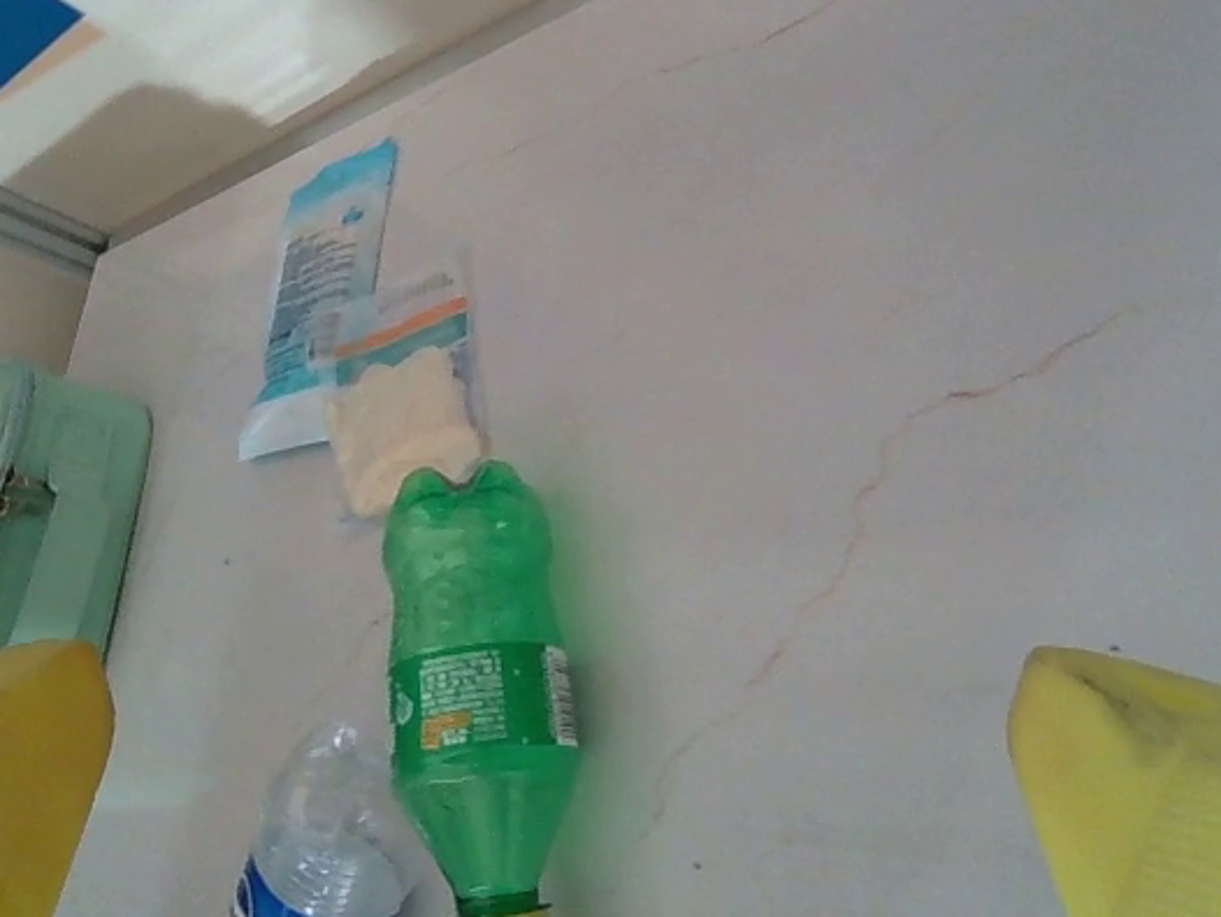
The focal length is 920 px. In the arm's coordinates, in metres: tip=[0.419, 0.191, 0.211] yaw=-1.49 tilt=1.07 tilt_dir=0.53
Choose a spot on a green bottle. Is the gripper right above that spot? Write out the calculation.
Green bottle: at (479, 690)
Going straight down, the gripper lands at: (1025, 757)
Error right in the picture ≈ -0.141 m
Error up in the picture ≈ 0.020 m
Picture right, in the arm's axes = (cos(yaw), sin(yaw)) = (cos(-1.49), sin(-1.49)) = (0.081, -0.997)
Picture up, in the arm's axes = (-sin(yaw), cos(yaw)) = (0.997, 0.081)
Move = error right × picture right + error up × picture up = -0.141 × (0.081, -0.997) + 0.020 × (0.997, 0.081) = (0.009, 0.142) m
Target = tip + move = (0.419, 0.191) + (0.009, 0.142) = (0.428, 0.333) m
Length of the move = √(0.009² + 0.142²) = 0.142 m
Lined up (within 0.02 m)? 0.142 ≥ 0.02, so no
